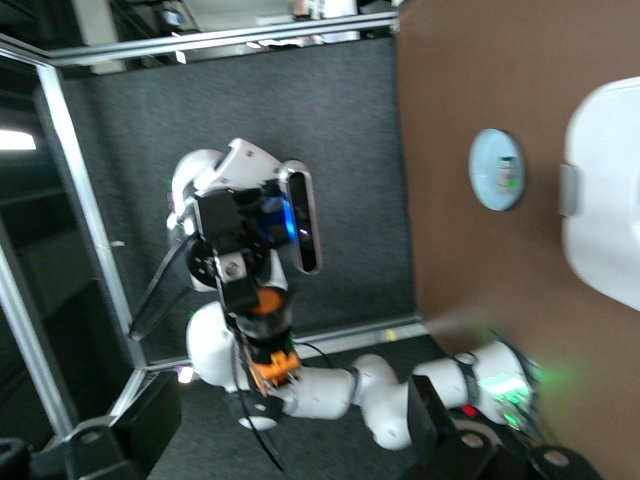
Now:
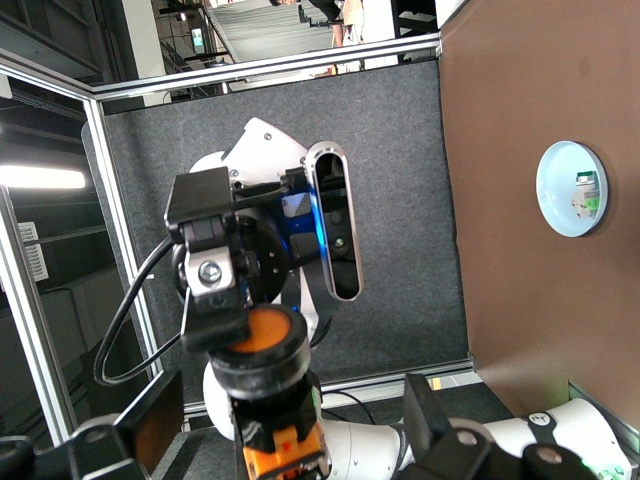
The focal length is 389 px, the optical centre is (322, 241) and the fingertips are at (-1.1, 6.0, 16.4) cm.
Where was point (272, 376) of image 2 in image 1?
[272, 326]
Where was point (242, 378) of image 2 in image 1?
[256, 326]
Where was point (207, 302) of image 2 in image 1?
[231, 286]
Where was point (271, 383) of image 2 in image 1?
[271, 329]
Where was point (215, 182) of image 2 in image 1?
[227, 208]
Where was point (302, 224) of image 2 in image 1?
[276, 218]
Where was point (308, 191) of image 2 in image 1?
[281, 195]
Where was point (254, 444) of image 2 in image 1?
[260, 361]
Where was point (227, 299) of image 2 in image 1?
[242, 283]
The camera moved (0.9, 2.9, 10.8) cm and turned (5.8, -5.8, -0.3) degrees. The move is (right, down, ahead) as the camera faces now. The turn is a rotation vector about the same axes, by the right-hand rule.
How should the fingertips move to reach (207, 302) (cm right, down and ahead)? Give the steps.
Match in image 1: (231, 286)
Lens distortion: small
With the camera's turn undone = (231, 286) rotated by (-5.8, 5.8, 0.3) degrees = (270, 325)
Parallax in x = 270 - 207 = 63 px
Pixels from centre = 270 - 322 = -52 px
Depth = (focal length · move right - pixels from centre · move ahead) / parallax = (389 · 0.9 - (-52) · 10.8) / 63 = (350.1 - (-561.6)) / 63 = 911.7 / 63 = 14.5 cm
Right of the camera = (x - centre x) · depth / focal length = (207 - 322) · 14.5 / 389 = -4.3 cm
Down from the camera = (y - centre y) · depth / focal length = (302 - 241) · 14.5 / 389 = 2.3 cm
From the fingertips = (right, down, depth) - fingertips = (-4.3, 2.3, 14.5) - (-1.1, 6.0, 16.4) = (-3.2, -3.7, -1.9) cm
Between the fingers? no
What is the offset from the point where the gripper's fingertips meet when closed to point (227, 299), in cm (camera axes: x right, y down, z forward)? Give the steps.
Match in image 1: (242, 283)
Lens distortion: small
With the camera's turn undone = (242, 283) rotated by (-5.8, 5.8, 0.3) degrees = (281, 322)
Parallax in x = 281 - 227 = 54 px
Pixels from centre = 281 - 322 = -41 px
Depth = (focal length · move right - pixels from centre · move ahead) / parallax = (389 · 0.9 - (-41) · 10.8) / 54 = (350.1 - (-442.8)) / 54 = 792.9 / 54 = 14.7 cm
Right of the camera = (x - centre x) · depth / focal length = (227 - 322) · 14.7 / 389 = -3.6 cm
Down from the camera = (y - centre y) · depth / focal length = (299 - 241) · 14.7 / 389 = 2.2 cm
From the fingertips = (right, down, depth) - fingertips = (-3.6, 2.2, 14.7) - (-1.1, 6.0, 16.4) = (-2.5, -3.8, -1.7) cm
Between the fingers? no
